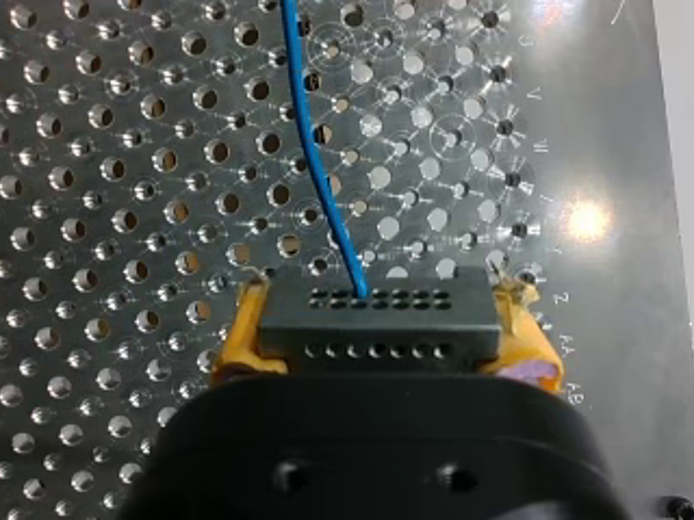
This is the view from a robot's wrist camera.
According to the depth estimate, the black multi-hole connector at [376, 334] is 4.4 inches from the camera.
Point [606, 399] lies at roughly 10.8 inches from the camera.
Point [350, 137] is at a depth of 10.5 inches.
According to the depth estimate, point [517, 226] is 10.6 inches from the camera.
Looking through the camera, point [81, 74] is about 10.6 inches away.
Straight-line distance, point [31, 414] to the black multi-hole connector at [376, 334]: 8.9 inches.
